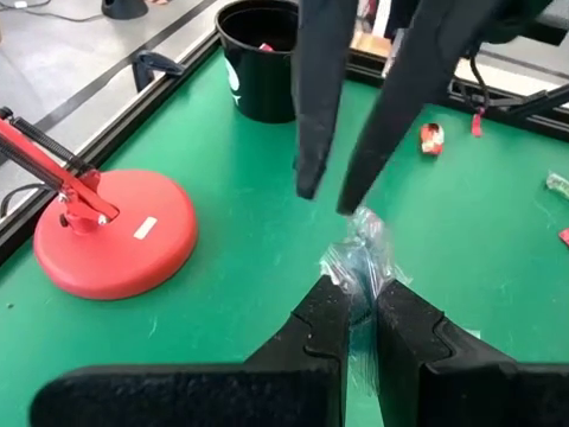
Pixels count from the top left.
Q: So how far away from us is the spot at pixel column 172, row 55 in this picture?
A: ~85.3 inches
Q: the depth at the spot at pixel column 522, row 290?
A: ~15.4 inches
Q: Looking from the camera, how much further away is the spot at pixel column 211, row 249 than the spot at pixel column 100, row 343?
A: ~2.6 inches
Q: The spot at pixel column 127, row 292 — depth?
A: ~14.4 inches
Q: Verify: the spot at pixel column 413, row 392 has smaller depth from the camera than the spot at pixel column 217, row 155.
A: yes
Q: what is distance between the spot at pixel column 100, row 343 and the spot at pixel column 211, row 249
A: ~5.1 inches
Q: If you measured straight from the spot at pixel column 127, row 292 to the spot at pixel column 172, row 55 with a ruler, what would you get?
A: ~82.0 inches
